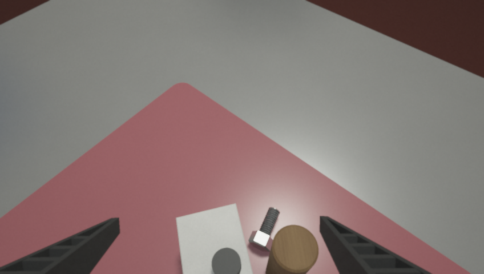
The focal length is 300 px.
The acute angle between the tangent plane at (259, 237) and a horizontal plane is 0°.
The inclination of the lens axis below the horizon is 56°.
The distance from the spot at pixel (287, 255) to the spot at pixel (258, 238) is 6.9 cm.
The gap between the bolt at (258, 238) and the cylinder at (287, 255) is 0.4 cm.
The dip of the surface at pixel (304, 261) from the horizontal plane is 0°.
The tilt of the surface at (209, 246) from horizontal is 0°.
